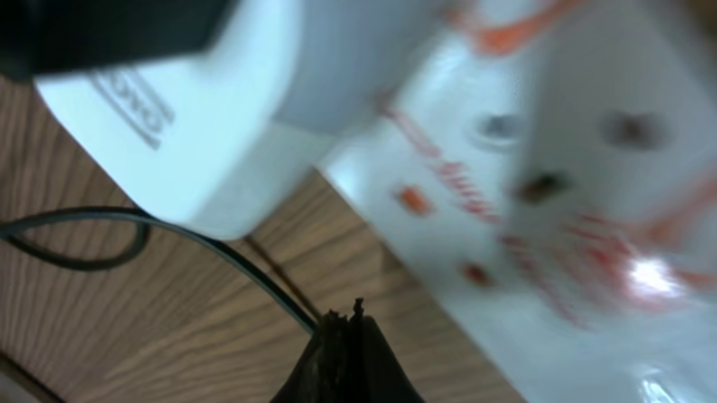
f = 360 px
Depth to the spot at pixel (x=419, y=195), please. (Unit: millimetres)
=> 103 mm
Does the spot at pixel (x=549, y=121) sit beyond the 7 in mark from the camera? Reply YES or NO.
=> NO
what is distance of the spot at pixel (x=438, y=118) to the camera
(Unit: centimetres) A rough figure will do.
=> 9 cm
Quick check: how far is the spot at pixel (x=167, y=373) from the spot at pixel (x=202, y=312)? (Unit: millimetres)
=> 80 mm
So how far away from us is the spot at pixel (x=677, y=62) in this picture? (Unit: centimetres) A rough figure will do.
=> 7 cm
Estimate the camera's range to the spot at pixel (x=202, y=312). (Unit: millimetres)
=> 176 mm
